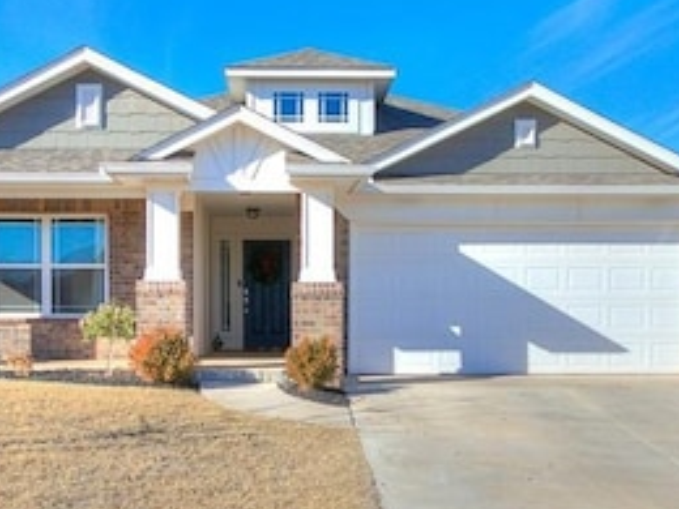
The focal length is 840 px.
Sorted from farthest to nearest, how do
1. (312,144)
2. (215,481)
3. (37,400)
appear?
(312,144) → (37,400) → (215,481)

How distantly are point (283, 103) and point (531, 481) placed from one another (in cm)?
1052

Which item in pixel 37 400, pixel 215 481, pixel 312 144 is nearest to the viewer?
pixel 215 481

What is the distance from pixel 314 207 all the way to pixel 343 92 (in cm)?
481

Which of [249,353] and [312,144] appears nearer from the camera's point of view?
[312,144]

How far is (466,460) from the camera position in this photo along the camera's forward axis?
335 inches

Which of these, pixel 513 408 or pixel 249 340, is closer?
pixel 513 408

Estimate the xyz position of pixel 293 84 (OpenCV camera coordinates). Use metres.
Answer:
(-0.95, -3.45, 16.57)

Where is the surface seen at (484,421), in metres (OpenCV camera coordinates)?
(1.69, 1.94, 10.28)

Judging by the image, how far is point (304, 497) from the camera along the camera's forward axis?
6868 mm

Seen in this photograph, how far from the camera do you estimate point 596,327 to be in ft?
45.4

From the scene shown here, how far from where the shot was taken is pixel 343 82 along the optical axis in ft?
54.4

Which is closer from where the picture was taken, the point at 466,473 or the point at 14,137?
the point at 466,473

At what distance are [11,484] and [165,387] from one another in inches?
180

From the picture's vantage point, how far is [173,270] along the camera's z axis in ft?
41.0

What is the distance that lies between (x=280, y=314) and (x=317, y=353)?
4.51m

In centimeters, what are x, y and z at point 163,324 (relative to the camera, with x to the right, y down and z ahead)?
(-261, 100, 1227)

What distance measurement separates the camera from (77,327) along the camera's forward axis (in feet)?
45.2

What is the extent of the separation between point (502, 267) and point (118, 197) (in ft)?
21.0

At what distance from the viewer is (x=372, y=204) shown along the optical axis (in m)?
13.6

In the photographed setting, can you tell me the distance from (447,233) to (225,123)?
4.06m

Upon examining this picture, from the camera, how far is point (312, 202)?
496 inches

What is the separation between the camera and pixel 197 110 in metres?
14.2
